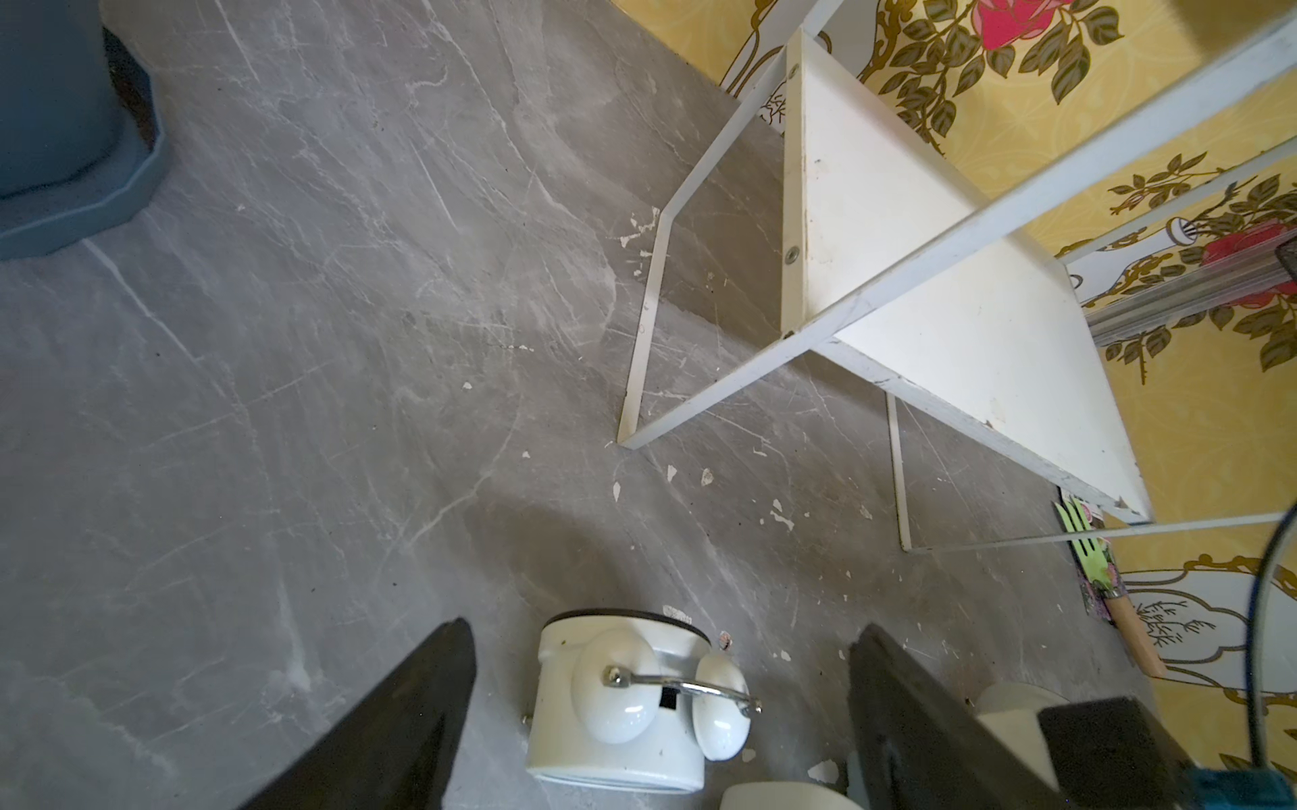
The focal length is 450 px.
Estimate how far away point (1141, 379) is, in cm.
70.4
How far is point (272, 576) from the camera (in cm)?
19.2
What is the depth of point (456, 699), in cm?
9.2
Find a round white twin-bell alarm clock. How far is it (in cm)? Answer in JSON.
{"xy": [646, 704], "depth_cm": 15.8}
